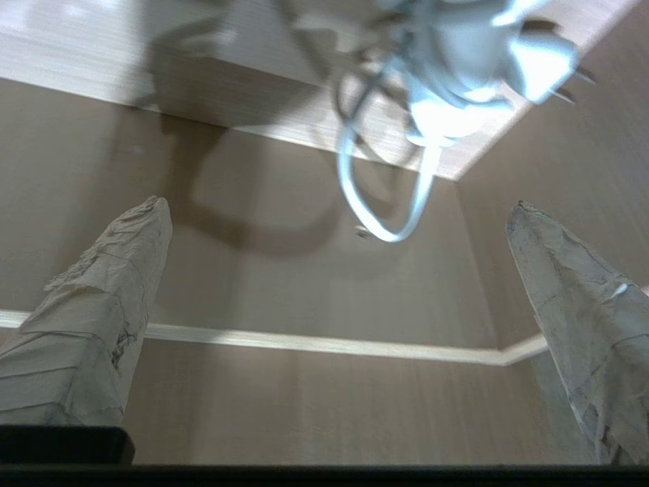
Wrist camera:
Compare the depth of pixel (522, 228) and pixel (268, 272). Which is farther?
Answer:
Pixel (268, 272).
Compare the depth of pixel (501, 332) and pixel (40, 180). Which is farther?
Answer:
Pixel (501, 332).
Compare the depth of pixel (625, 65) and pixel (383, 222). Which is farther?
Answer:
Pixel (383, 222).
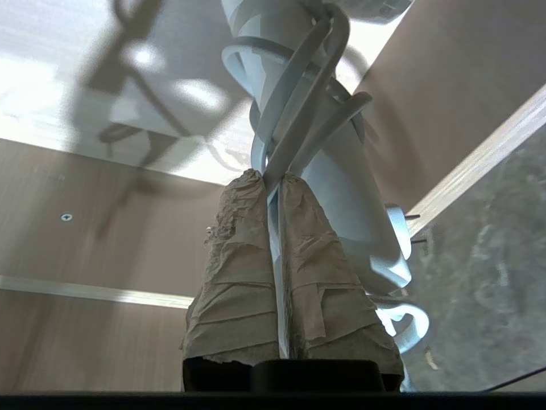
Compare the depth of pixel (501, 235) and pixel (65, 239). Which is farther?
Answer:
Pixel (501, 235).
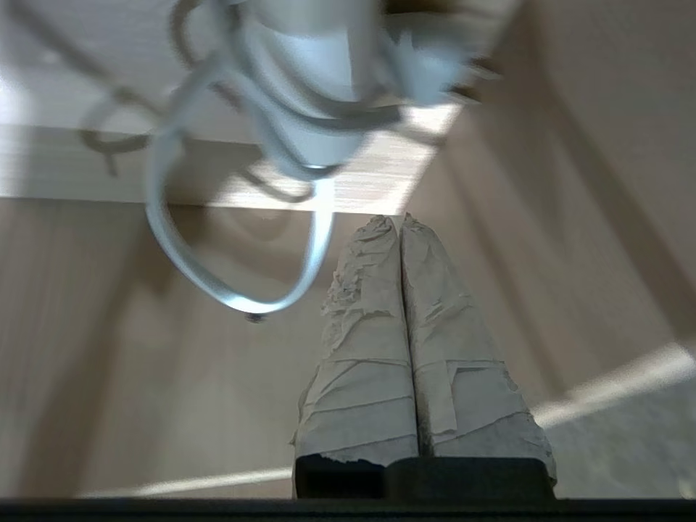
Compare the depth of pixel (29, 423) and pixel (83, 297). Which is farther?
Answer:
Pixel (83, 297).
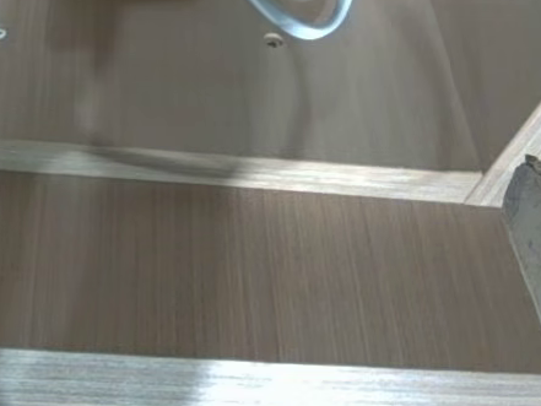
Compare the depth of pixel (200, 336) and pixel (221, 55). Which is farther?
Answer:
Pixel (221, 55).
